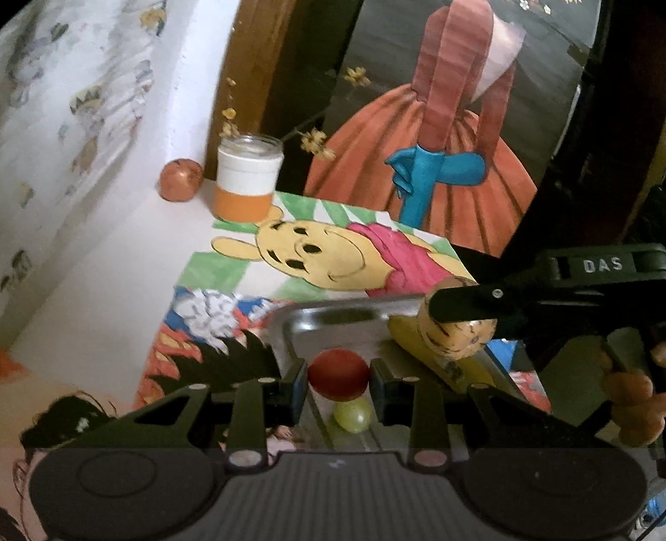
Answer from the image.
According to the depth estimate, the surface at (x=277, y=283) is 32.2 centimetres from the camera.
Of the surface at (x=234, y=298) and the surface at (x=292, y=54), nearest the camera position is the surface at (x=234, y=298).
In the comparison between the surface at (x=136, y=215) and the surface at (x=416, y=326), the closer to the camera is the surface at (x=416, y=326).
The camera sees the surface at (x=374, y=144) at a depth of 66.3 centimetres.
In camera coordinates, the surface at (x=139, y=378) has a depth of 18.0 centimetres.
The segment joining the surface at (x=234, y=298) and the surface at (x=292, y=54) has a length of 46.9 centimetres.
